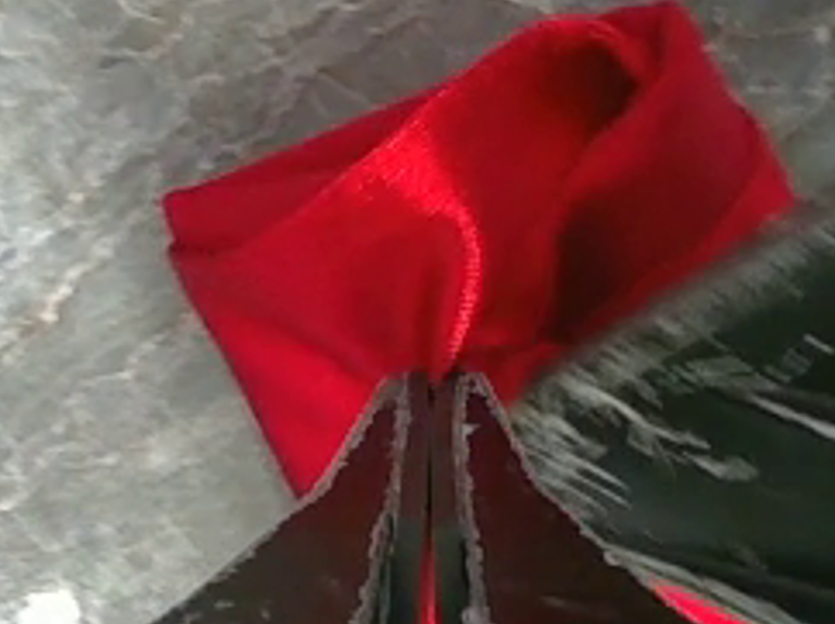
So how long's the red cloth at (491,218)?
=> approximately 69 millimeters
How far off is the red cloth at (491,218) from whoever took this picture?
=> approximately 148 millimeters
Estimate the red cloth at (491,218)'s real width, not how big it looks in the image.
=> approximately 34 millimeters
